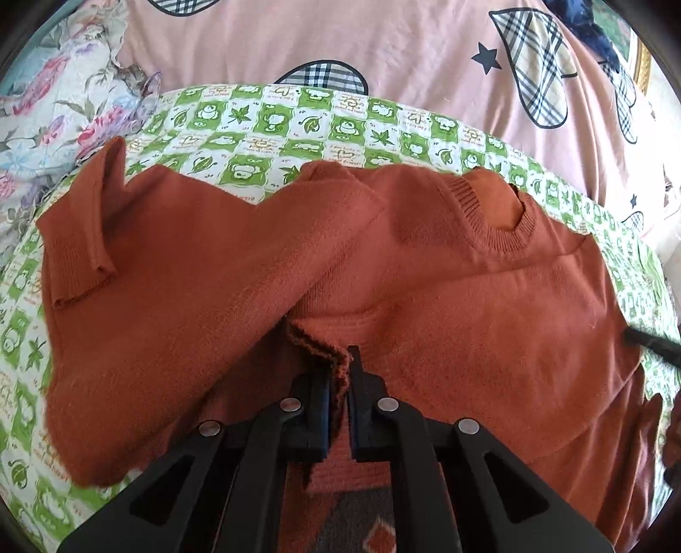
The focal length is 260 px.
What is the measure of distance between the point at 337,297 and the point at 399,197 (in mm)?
98

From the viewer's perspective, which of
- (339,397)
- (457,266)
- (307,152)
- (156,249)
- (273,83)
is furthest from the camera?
(273,83)

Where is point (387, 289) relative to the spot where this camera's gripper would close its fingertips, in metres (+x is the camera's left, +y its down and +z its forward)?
(-0.031, -0.033, 0.022)

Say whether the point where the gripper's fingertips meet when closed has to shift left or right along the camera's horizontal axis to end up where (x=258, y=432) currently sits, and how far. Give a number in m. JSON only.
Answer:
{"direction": "left", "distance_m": 0.021}

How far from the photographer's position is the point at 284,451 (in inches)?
2.49

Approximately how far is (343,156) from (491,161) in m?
0.206

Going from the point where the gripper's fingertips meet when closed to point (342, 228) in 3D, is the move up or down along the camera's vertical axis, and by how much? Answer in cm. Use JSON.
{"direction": "up", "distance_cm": 6.2}

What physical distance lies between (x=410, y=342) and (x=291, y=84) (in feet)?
1.095

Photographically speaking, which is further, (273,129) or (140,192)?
(273,129)

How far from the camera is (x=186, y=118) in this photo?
0.736 ft

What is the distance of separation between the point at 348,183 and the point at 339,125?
0.172 m

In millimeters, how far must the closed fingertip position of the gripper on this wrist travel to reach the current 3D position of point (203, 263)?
88

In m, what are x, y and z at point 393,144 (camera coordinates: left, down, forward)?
(-0.066, -0.159, 0.260)

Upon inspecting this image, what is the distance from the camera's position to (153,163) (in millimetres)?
187

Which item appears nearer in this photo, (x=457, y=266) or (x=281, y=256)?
(x=281, y=256)

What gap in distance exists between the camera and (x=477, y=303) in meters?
0.157

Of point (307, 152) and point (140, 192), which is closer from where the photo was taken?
point (140, 192)

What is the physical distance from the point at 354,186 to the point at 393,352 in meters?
0.089

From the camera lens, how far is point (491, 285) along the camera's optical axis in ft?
0.562

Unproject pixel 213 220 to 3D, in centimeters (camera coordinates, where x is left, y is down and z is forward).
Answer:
(8.0, -4.4, 15.7)

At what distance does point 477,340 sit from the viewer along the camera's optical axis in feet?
0.458

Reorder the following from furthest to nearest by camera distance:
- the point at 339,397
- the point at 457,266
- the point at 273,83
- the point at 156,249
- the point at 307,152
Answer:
the point at 273,83
the point at 307,152
the point at 457,266
the point at 156,249
the point at 339,397

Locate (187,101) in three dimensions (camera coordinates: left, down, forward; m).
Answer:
(0.181, -0.227, 0.226)

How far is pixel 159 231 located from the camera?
14.8 centimetres

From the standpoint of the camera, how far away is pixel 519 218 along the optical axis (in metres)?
0.216

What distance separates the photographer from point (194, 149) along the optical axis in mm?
201

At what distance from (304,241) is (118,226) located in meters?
0.143
